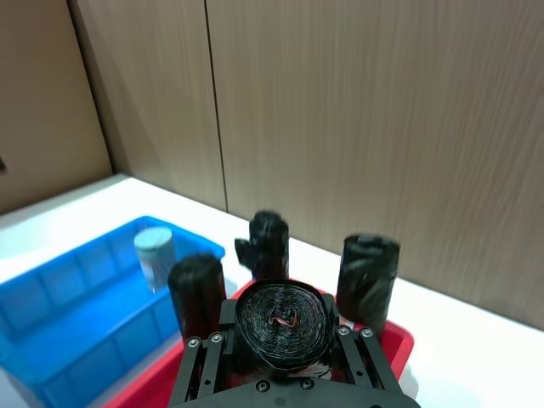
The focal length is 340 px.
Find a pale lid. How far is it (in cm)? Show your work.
Position in the image: (154, 236)
Edge pixels: (134, 243), (172, 236)
Size in pixels = √((172 - 134)² + (243 - 236)²) = 39 px
True size ≈ 4.7 cm
Depth = focal length × true size / size in pixels = 340 × 4.7 / 39 = 41.0 cm
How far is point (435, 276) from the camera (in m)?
0.447
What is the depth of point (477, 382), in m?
0.339
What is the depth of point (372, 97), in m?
0.404
